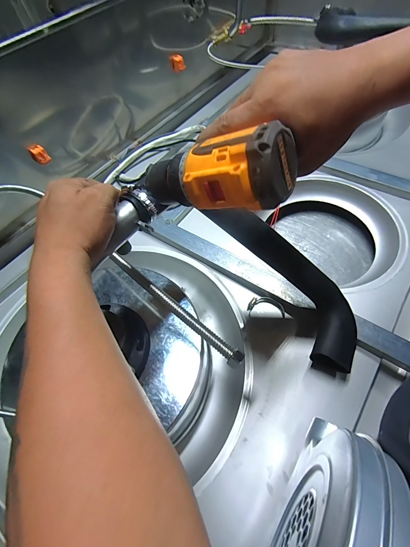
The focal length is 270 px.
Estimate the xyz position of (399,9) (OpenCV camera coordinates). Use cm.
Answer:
(66.9, -90.6, 93.1)

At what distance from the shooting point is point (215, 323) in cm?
52.2

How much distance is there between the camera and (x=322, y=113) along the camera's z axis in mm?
203

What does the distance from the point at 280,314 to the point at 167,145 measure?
0.529 metres

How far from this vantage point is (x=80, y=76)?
999 mm

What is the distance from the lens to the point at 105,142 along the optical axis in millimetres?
706

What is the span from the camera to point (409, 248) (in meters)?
0.534

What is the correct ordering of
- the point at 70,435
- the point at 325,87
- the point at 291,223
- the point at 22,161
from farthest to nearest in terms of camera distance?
the point at 22,161, the point at 291,223, the point at 325,87, the point at 70,435

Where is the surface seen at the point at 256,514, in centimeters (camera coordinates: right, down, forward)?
(6.3, 29.7, 33.4)

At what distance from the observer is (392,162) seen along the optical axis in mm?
658

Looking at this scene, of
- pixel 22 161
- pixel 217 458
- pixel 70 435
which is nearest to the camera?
pixel 70 435

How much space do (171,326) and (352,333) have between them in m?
0.274

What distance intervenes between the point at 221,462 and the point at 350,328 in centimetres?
26.3

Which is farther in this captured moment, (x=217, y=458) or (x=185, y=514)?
(x=217, y=458)

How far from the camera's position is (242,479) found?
14.08 inches

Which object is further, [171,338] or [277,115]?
[171,338]

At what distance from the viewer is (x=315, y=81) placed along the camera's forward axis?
0.648 feet

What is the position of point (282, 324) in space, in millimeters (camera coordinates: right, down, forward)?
(134, 89, 470)

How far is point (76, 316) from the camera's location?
19.1 cm

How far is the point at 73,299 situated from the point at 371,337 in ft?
1.420

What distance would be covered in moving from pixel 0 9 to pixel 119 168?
1.315 m

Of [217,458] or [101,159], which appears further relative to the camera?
[101,159]

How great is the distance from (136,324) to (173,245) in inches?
8.19
